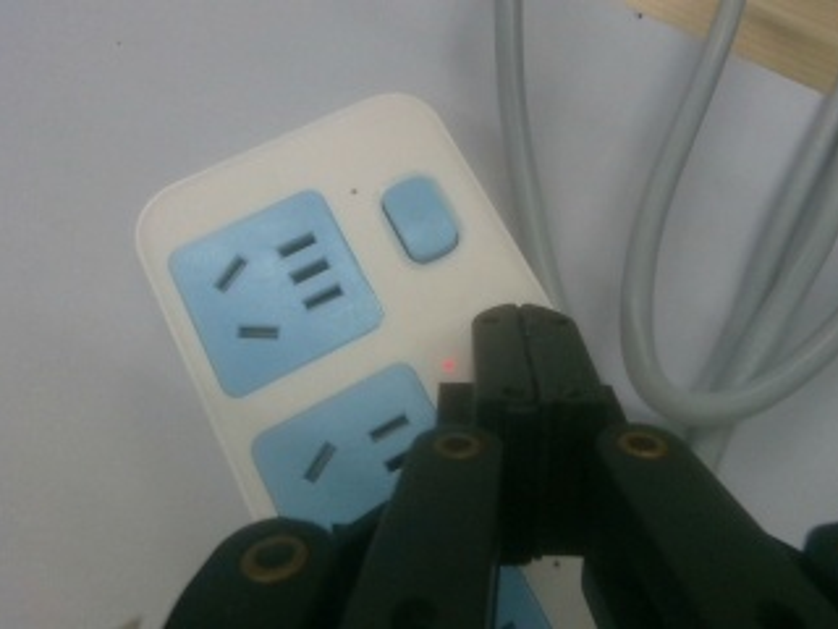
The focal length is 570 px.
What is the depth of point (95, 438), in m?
0.137
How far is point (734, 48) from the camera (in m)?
0.200
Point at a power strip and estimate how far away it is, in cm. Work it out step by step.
Location: (307, 342)
Opposite edges: (197, 383), (510, 236)
Apparent span = √((510 − 197)² + (383 − 236)²) = 346 px
True span ≈ 7.0 cm
Distance = focal length × true span ÷ apparent span = 570 × 7.0 ÷ 346 = 11.5 cm
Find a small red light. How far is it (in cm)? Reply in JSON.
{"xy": [451, 362], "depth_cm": 11.2}
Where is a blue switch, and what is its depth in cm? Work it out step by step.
Location: (420, 221)
Opposite edges: (402, 182), (443, 256)
Apparent span = √((443 − 402)² + (256 − 182)²) = 85 px
True span ≈ 1.8 cm
Distance = focal length × true span ÷ apparent span = 570 × 1.8 ÷ 85 = 12.1 cm
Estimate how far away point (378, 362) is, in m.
0.112
